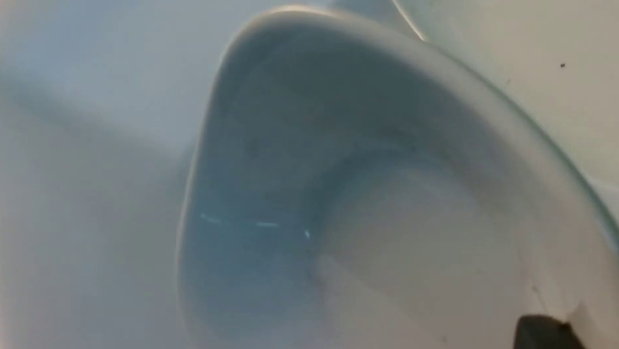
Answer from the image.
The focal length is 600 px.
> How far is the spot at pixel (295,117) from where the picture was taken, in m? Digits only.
0.150
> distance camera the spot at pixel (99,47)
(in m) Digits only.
0.337
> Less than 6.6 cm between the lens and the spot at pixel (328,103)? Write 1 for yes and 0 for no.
0
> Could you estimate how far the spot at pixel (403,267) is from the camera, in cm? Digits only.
15.8
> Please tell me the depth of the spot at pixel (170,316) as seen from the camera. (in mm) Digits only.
273
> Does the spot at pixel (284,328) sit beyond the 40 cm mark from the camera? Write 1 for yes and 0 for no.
0
